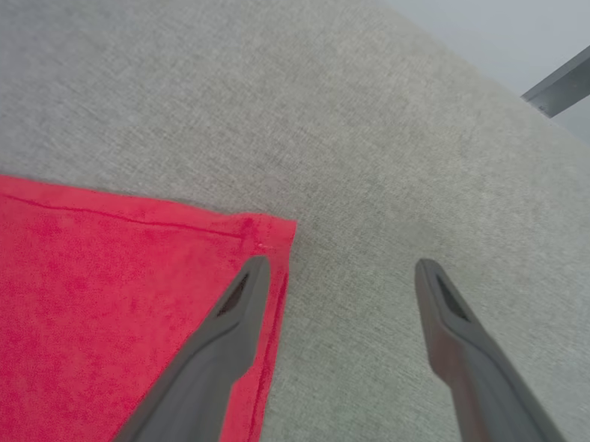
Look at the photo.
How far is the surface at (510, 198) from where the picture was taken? 22.3 cm.
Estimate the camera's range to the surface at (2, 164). 17.8 cm.
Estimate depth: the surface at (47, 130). 18.3 cm.
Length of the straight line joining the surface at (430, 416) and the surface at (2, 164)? 24.1 cm.
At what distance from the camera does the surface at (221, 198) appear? 19.0 cm.
